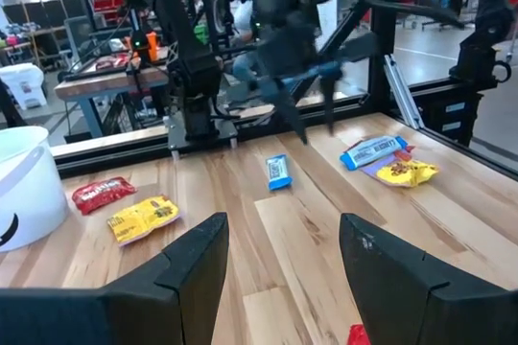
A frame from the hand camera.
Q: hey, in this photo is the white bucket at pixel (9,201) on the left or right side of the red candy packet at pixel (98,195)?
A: left
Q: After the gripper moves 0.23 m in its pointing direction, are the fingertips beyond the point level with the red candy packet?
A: no
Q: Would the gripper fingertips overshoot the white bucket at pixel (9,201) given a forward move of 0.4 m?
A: yes
